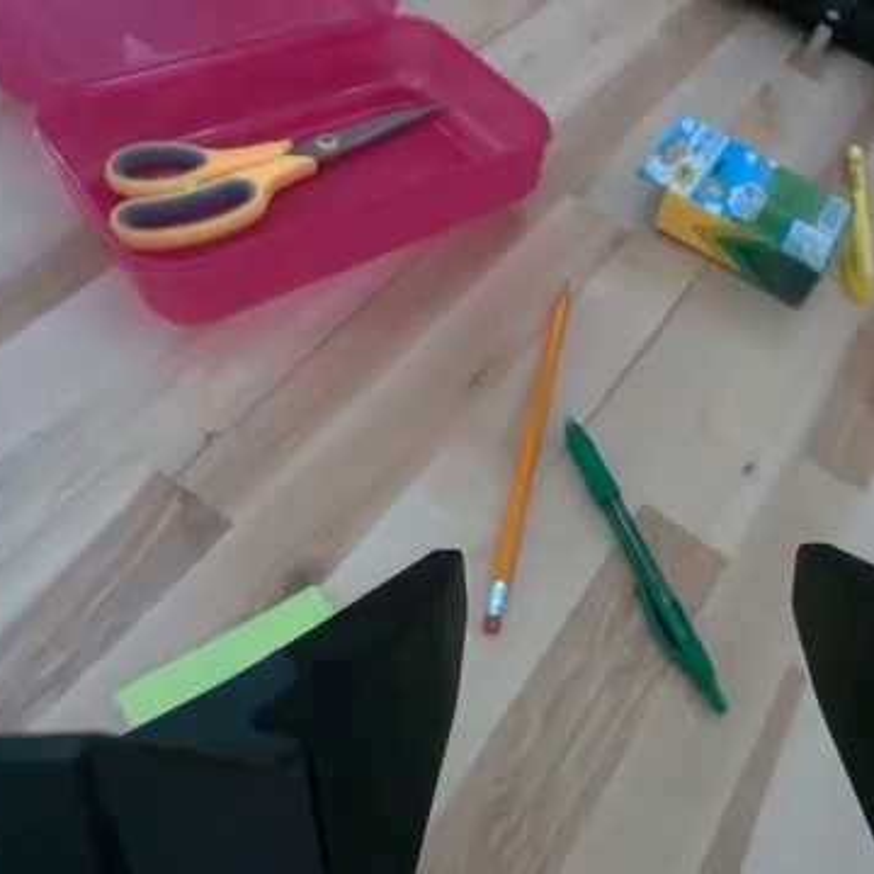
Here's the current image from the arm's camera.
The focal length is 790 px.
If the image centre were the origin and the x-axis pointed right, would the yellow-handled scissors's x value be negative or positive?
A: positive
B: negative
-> B
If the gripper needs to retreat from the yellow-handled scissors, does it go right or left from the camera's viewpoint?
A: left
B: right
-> B
